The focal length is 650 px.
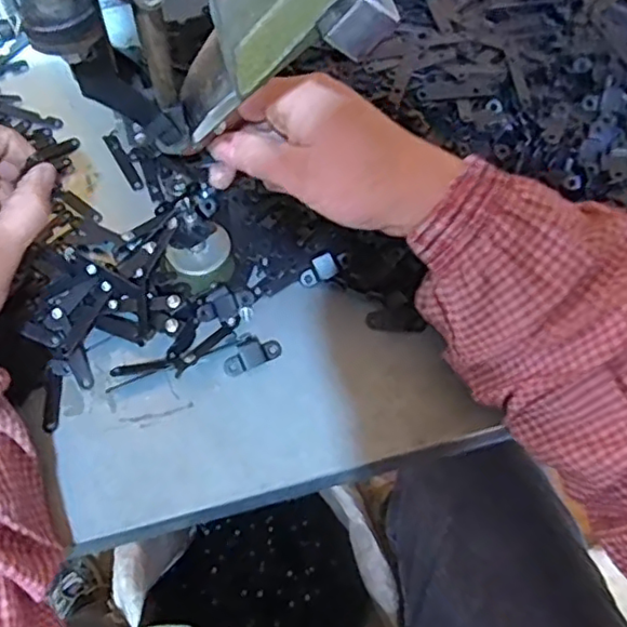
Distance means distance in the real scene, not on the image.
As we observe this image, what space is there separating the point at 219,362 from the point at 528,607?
0.320m

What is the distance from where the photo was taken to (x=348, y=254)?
406 mm

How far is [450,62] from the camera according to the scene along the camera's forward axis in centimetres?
45.8

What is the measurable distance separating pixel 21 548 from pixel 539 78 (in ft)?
1.420

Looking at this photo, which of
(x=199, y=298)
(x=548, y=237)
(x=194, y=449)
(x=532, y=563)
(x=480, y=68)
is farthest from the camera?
(x=532, y=563)

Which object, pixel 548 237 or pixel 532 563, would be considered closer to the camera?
pixel 548 237

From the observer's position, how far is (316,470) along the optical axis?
0.353 meters

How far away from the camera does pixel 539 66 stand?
47.3 cm

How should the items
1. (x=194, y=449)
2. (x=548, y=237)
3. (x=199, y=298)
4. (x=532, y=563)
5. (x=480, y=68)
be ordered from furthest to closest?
(x=532, y=563)
(x=480, y=68)
(x=199, y=298)
(x=194, y=449)
(x=548, y=237)

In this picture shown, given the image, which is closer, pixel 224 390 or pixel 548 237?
pixel 548 237

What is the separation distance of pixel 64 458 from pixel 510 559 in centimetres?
35.4

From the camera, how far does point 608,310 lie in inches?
11.96

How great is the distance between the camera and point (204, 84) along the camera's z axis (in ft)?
0.972

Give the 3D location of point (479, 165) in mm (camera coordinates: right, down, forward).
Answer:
(78, -69, 325)

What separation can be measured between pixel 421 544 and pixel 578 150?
0.340m

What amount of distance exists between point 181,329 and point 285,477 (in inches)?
4.10

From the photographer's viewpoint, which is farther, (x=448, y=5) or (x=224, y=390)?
(x=448, y=5)

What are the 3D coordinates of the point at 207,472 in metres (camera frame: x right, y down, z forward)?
(-0.059, 0.087, 0.348)

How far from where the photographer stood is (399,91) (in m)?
0.440

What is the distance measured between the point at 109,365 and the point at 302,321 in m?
0.117

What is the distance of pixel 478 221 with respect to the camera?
1.032 ft

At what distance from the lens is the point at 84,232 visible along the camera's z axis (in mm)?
418

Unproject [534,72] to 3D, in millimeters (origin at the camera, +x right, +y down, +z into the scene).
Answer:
(147, -161, 468)
